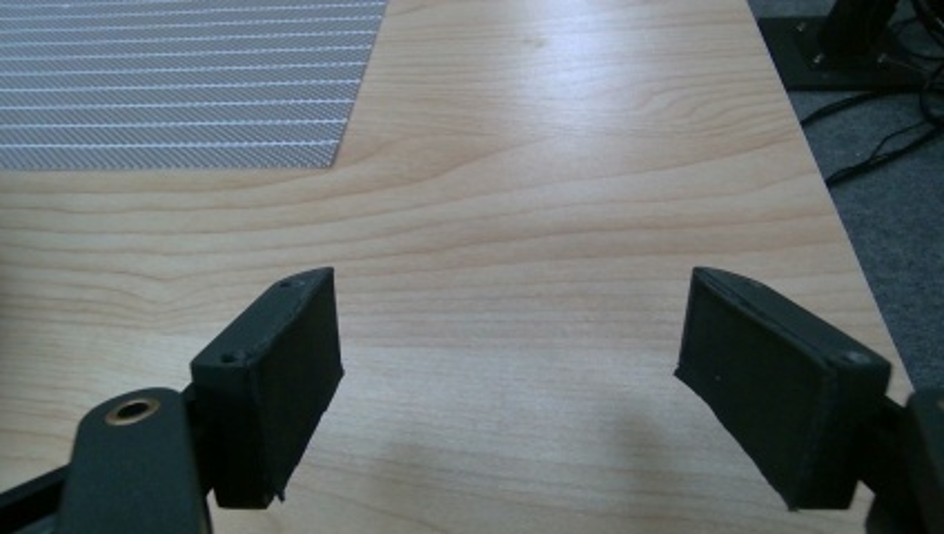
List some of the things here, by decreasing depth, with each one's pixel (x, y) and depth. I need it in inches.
- black metal stand: [851, 47], 45.2 in
- black cable: [873, 161], 40.1 in
- gray striped placemat: [85, 83], 8.9 in
- black metal stand: [145, 461], 2.6 in

